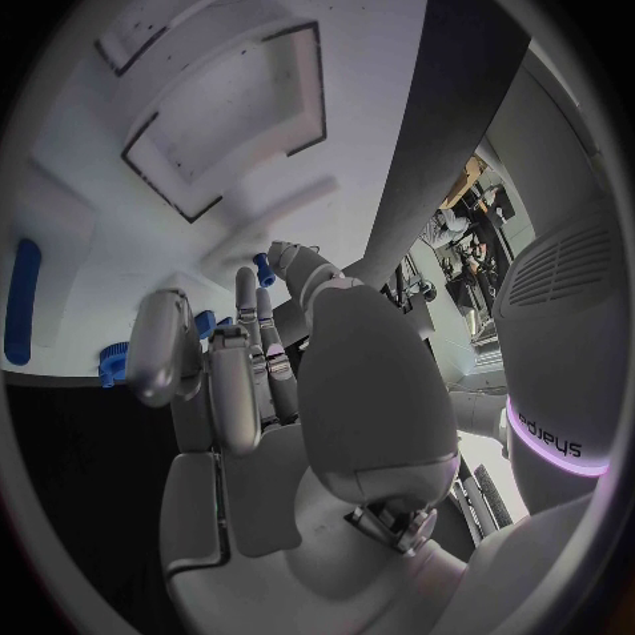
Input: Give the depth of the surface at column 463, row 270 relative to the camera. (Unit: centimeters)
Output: It's about 228.1 centimeters away.
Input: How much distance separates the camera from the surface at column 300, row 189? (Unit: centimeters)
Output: It's about 10.4 centimeters away.
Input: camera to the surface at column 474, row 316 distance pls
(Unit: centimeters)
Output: The depth is 267.5 centimeters.
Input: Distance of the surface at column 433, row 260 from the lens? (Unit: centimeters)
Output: It's 289.2 centimeters away.
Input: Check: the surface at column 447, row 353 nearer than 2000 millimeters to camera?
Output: no
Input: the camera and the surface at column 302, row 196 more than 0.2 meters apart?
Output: no
